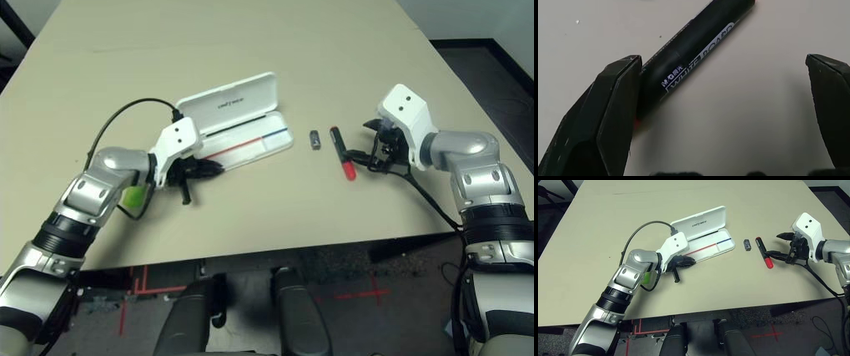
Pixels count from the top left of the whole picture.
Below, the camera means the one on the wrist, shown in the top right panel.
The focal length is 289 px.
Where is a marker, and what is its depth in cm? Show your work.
Pixel: (692, 45)
Edges: (677, 32), (703, 59)
Span in the image = √((703 - 677)² + (59 - 32)²) = 37 px
Actual span ≈ 1.9 cm
Distance from the camera = focal length · actual span / span in the image = 289 · 1.9 / 37 = 14.8 cm
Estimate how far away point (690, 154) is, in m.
0.14
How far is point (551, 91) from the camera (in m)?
0.13
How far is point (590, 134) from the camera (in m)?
0.07
